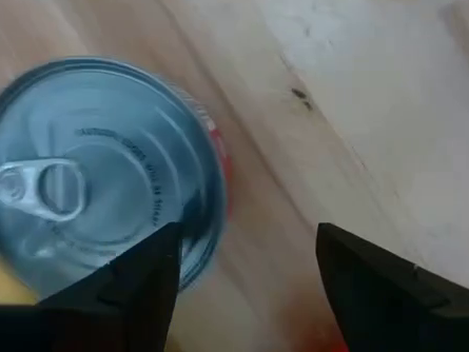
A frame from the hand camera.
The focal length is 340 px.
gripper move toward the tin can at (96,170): 4.8 cm left, 2.1 cm up, 0.4 cm forward
